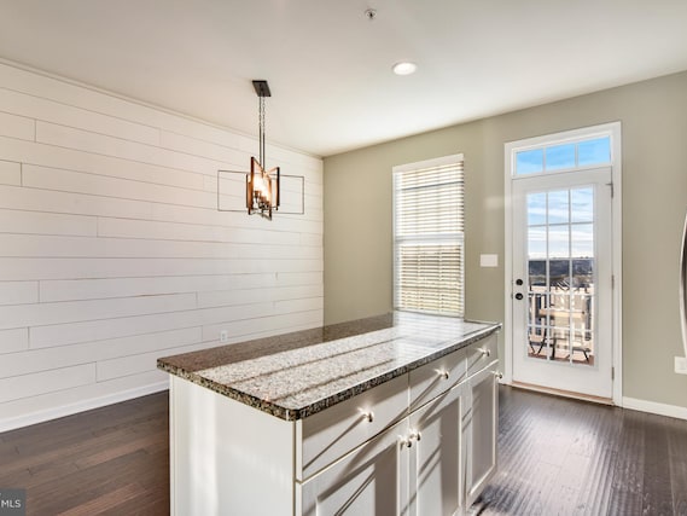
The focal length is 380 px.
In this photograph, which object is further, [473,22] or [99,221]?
[99,221]

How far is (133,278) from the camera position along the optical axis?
11.0 feet

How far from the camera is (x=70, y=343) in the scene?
9.80ft

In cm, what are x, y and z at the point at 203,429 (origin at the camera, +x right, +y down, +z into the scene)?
(-48, 58, 128)

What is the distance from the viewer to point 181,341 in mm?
3708

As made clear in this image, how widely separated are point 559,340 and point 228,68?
3.66 metres

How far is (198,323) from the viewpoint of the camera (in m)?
3.85

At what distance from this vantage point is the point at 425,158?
4.43 metres

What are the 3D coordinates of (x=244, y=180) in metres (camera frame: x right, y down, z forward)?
(-1.13, -0.88, 4.29)

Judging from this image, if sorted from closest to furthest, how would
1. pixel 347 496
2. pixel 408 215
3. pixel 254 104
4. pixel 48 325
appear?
1. pixel 347 496
2. pixel 48 325
3. pixel 254 104
4. pixel 408 215

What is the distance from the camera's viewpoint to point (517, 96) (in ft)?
11.3

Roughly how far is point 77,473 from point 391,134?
412 cm

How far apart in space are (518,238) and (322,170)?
2.78 m

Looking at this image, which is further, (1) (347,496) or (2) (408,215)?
(2) (408,215)

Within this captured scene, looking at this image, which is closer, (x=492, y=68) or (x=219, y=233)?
(x=492, y=68)

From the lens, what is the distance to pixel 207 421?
1.26 metres

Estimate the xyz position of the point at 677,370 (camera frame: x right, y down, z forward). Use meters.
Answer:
(2.57, 0.86, 3.05)

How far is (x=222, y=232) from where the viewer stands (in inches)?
161

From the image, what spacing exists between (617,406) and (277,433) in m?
3.43

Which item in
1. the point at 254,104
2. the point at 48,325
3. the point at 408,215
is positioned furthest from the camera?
the point at 408,215

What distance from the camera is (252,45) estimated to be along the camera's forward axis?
2.58 m

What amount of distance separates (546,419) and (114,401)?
3564 mm

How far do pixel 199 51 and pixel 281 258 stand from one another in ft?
8.51
